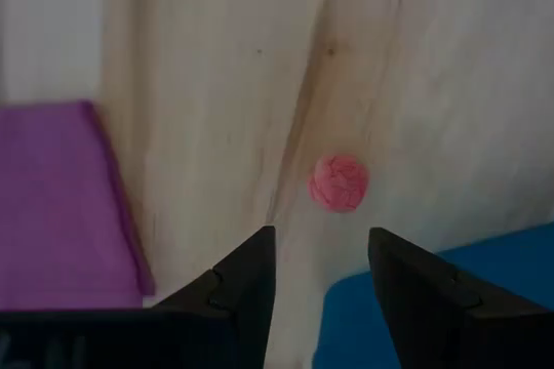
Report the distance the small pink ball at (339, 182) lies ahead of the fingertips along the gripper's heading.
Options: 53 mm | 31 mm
53 mm
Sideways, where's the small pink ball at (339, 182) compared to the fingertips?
12 mm to the right.
